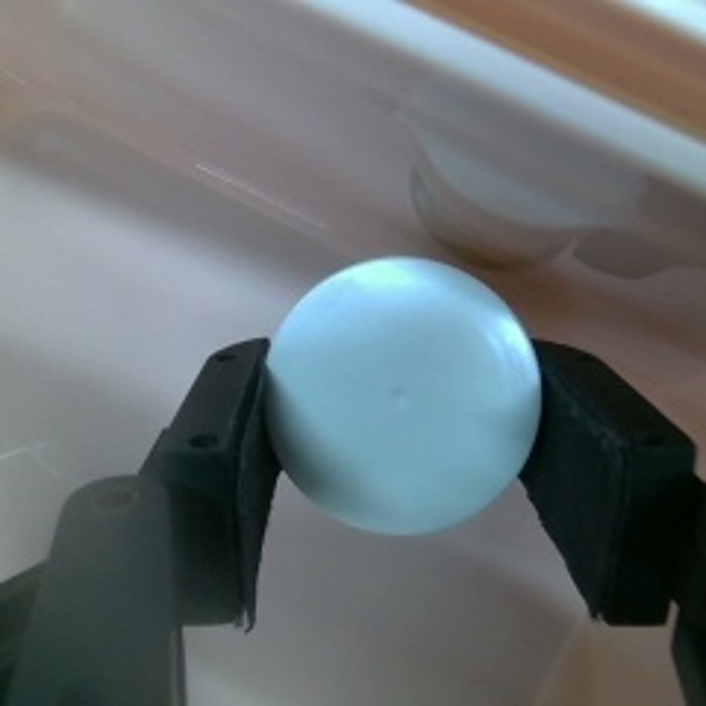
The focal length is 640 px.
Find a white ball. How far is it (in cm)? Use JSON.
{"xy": [404, 375], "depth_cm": 8.2}
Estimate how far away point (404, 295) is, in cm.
8.2
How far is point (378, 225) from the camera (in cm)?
16.6
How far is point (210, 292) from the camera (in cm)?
17.4
